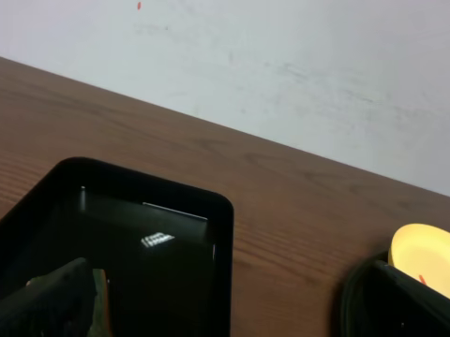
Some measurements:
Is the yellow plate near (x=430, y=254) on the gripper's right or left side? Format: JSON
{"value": "right"}
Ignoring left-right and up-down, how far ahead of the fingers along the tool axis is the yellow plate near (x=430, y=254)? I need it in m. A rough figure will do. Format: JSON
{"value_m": 0.23}
